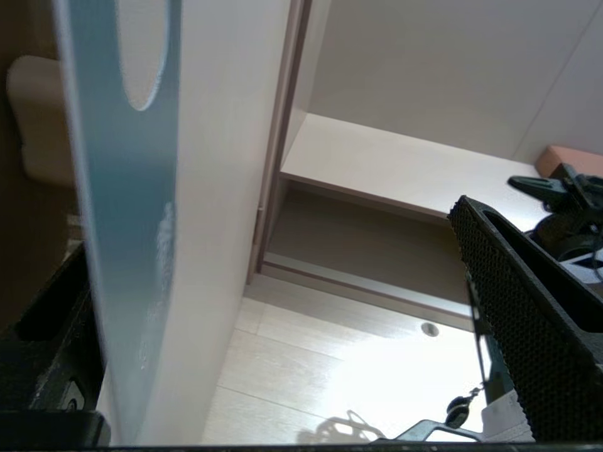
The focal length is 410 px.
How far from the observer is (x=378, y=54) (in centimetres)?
127.2

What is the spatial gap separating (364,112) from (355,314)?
65.5 centimetres

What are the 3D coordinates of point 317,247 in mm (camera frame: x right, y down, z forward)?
(53, 74, 1415)

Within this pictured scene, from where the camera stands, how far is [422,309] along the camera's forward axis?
4.248ft

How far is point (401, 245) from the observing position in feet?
4.882

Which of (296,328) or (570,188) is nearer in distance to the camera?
(570,188)

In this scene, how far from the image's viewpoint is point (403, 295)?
130.0 centimetres

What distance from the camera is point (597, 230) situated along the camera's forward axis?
56.8 centimetres

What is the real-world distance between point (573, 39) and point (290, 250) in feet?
3.191

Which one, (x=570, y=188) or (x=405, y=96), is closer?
(x=570, y=188)

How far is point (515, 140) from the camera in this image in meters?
1.337

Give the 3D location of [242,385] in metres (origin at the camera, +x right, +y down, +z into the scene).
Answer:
(-0.152, 0.409, 1.036)

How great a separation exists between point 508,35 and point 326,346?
0.992 metres

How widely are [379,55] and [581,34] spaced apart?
50.9 centimetres

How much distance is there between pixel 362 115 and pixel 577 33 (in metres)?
0.590

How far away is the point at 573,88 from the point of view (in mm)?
1221

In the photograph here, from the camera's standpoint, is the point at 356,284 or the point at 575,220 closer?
the point at 575,220

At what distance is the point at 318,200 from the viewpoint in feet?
5.239

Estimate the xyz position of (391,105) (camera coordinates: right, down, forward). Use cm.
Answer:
(28.4, -38.5, 135.2)

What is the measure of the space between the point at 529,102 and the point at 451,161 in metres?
0.262

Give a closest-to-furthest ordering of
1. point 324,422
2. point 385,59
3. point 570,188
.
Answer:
point 570,188 < point 324,422 < point 385,59

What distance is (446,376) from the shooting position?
117.2 centimetres

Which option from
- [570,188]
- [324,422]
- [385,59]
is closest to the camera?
[570,188]
